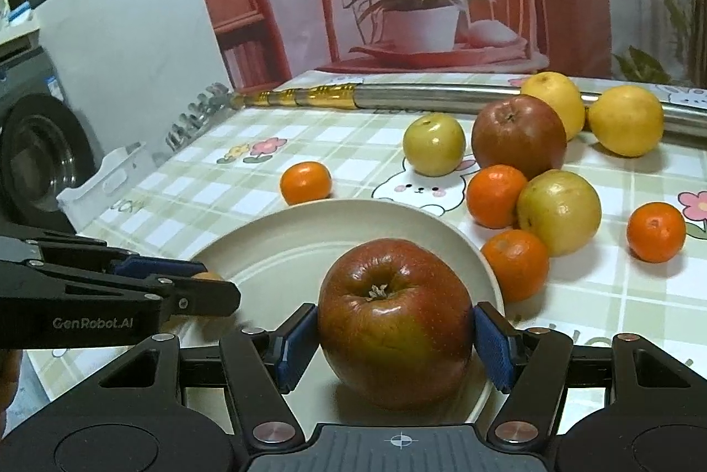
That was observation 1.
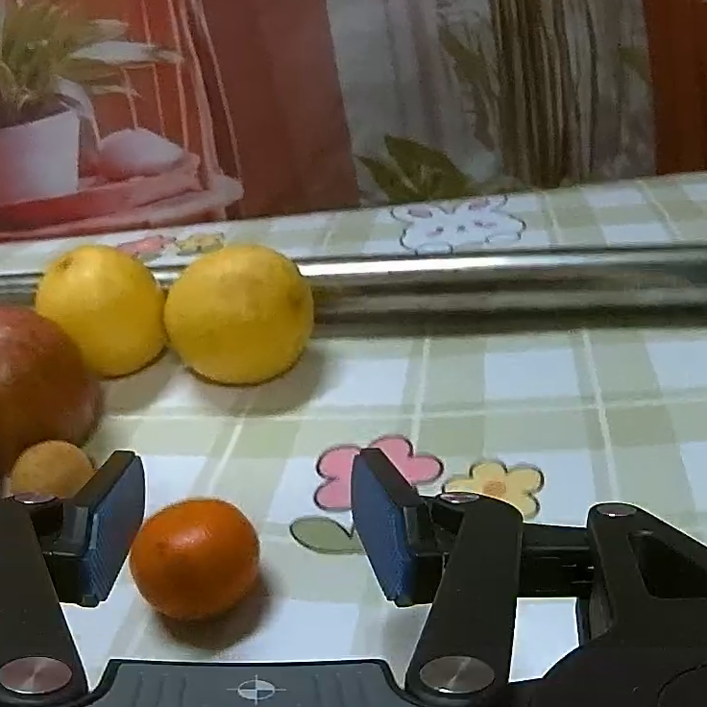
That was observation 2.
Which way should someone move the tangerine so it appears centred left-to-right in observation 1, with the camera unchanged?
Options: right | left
left
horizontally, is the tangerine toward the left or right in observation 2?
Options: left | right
left
